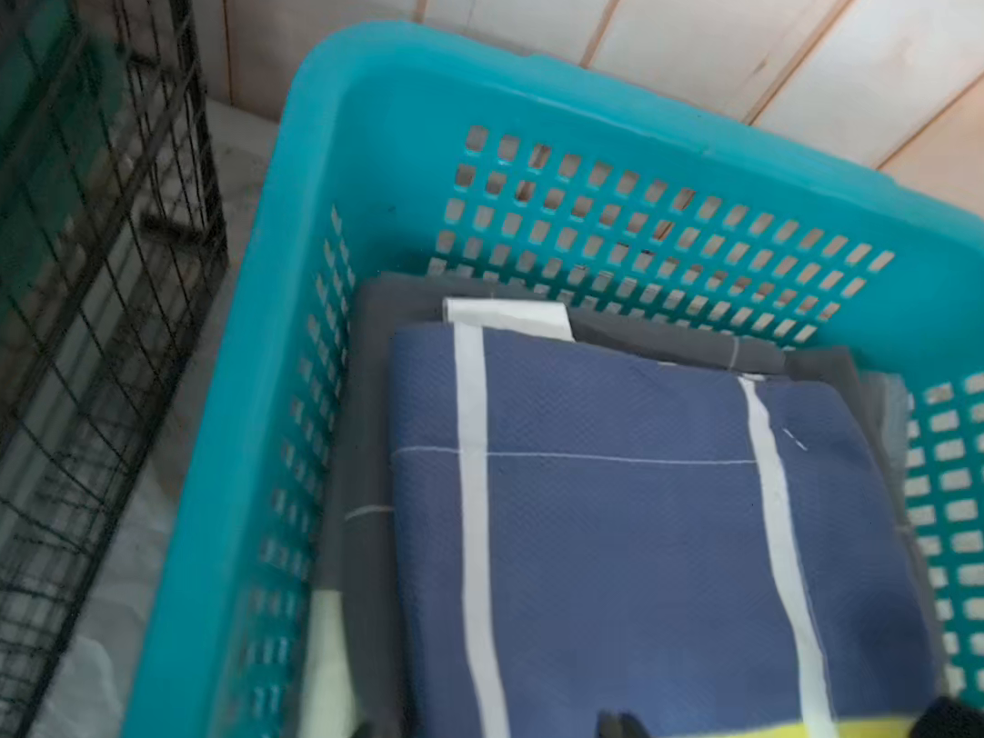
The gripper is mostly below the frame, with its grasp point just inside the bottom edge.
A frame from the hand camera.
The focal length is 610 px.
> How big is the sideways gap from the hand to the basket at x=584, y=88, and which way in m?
Looks like 0.023 meters to the right.
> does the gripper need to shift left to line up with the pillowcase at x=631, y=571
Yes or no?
No.
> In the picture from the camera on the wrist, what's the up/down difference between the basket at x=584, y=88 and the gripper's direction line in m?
Estimate: 0.081 meters up.
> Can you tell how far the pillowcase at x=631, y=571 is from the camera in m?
The camera is 0.161 meters from the pillowcase at x=631, y=571.
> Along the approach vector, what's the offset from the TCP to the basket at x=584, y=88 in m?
0.122 meters more.
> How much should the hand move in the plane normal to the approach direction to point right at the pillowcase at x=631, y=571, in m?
Aligning the claw with the pillowcase at x=631, y=571 in the tool frame takes 0.035 meters to the right and 0.025 meters down.
